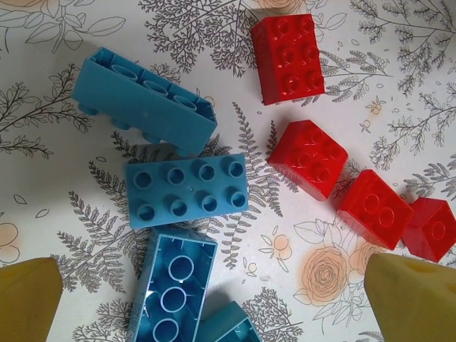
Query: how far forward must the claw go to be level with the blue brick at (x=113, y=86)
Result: around 62 mm
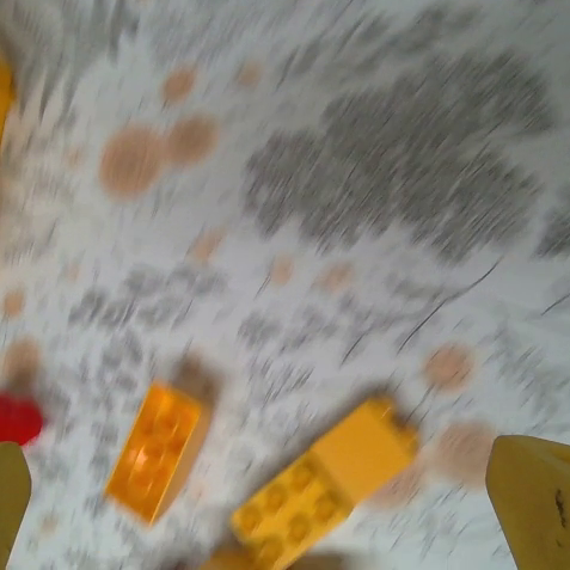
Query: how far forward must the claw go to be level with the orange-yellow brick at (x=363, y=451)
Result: around 85 mm
